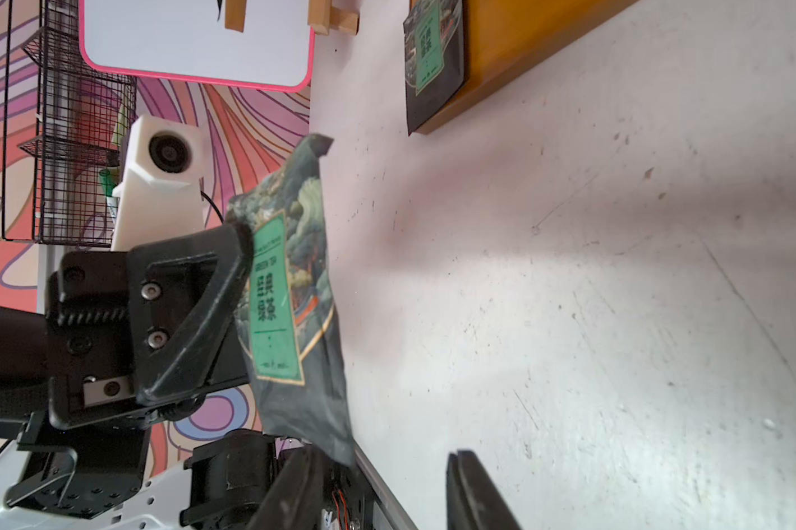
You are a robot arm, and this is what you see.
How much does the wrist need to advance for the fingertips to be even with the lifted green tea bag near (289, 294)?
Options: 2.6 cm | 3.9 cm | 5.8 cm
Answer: 3.9 cm
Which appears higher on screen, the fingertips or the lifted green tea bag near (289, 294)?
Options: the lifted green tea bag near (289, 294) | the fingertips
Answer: the lifted green tea bag near (289, 294)
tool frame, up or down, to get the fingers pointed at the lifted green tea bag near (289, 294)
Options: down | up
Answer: up
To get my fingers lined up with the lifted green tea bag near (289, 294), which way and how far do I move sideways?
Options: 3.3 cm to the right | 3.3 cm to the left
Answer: 3.3 cm to the left
